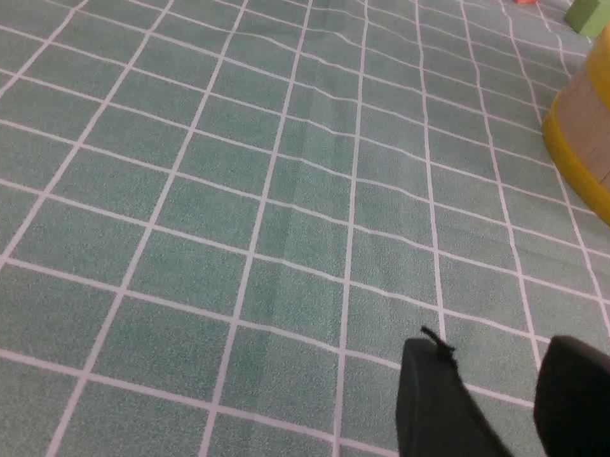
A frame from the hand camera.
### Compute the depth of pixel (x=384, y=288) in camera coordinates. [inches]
Looks like 10.9in.

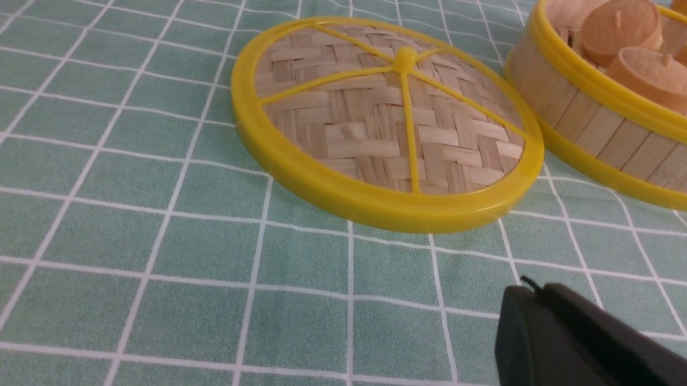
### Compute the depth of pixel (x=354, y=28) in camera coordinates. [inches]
Looks like 14.6in.

